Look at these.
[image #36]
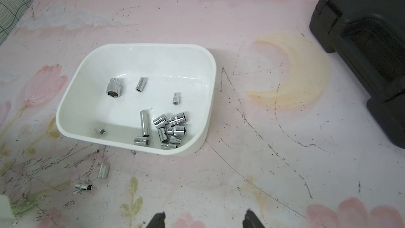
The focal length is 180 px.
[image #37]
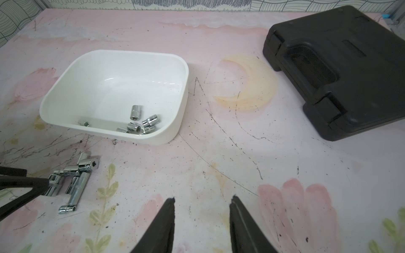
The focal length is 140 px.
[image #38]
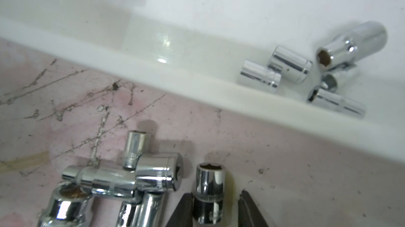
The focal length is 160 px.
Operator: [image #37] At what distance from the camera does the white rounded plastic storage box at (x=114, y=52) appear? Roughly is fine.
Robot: 29 cm
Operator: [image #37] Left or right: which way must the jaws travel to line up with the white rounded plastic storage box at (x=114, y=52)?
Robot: left
